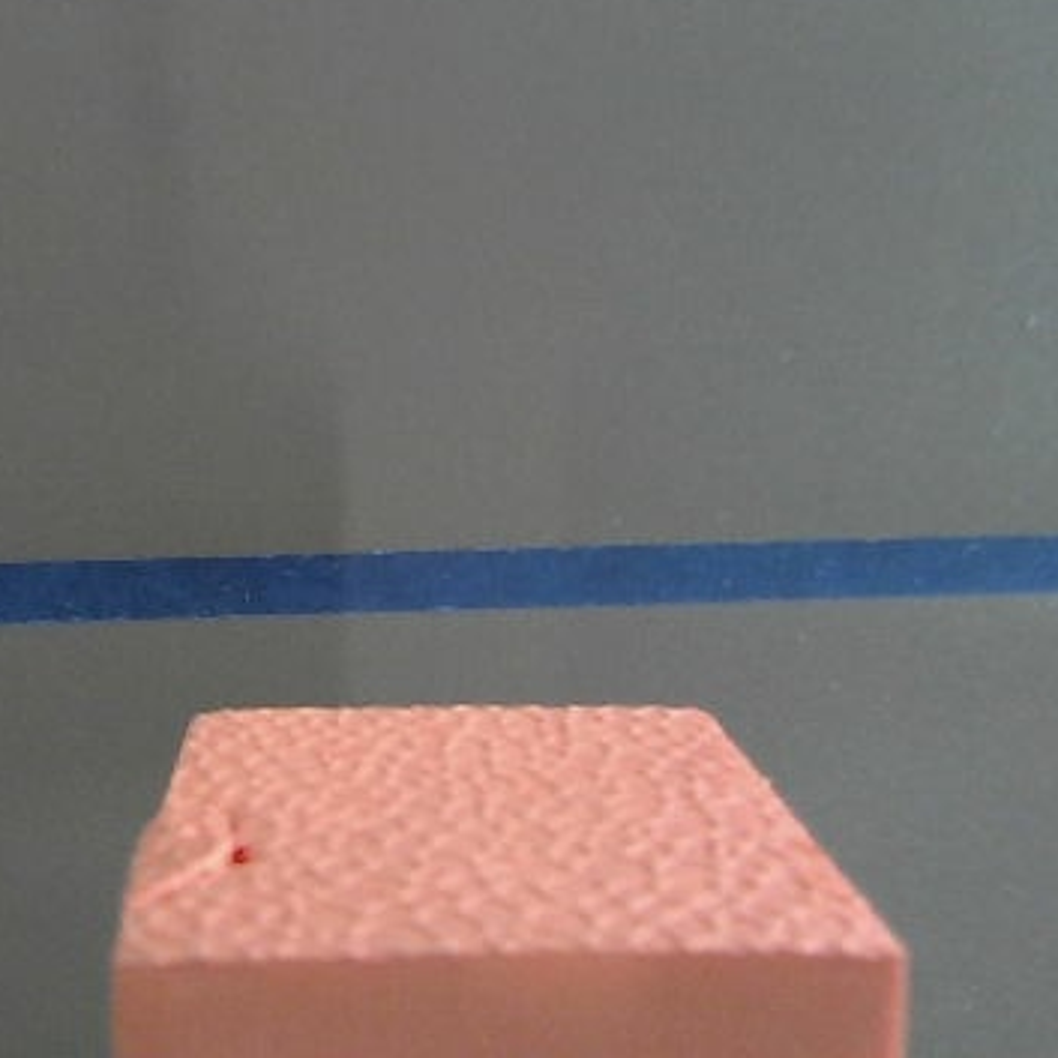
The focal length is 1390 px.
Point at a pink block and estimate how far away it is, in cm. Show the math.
Location: (358, 879)
Edges: (130, 882), (846, 882)
Span in pixels = 846 - 130 = 716 px
Physical span: about 5.5 cm
Depth = focal length * physical span / span in pixels = 1390 * 5.5 / 716 = 10.7 cm
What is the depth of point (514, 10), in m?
0.230
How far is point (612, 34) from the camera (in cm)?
23.1
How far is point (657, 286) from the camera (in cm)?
23.1
